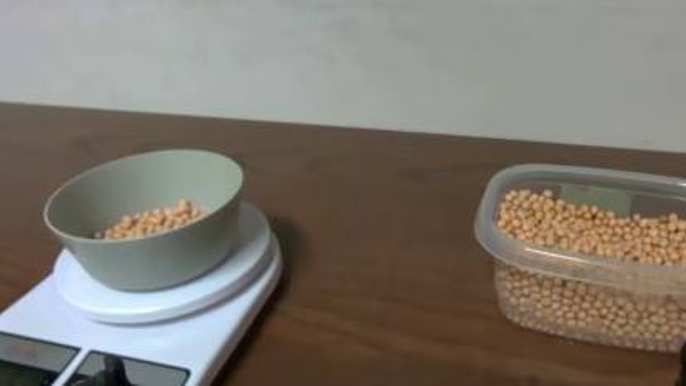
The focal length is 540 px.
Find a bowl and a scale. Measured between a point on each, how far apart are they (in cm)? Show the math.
Bowl: at (137, 184), depth ≈ 39.1 cm
Scale: at (171, 328), depth ≈ 32.5 cm
Gap across the image ≈ 10.4 cm
Depth gap = 39.1 − 32.5 = 6.6 cm
Distance = √(gap across the image² + depth gap²) = √(10.4² + 6.6²) = 12.3 cm
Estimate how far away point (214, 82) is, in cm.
66.7
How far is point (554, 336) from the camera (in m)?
0.345
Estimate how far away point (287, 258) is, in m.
0.424
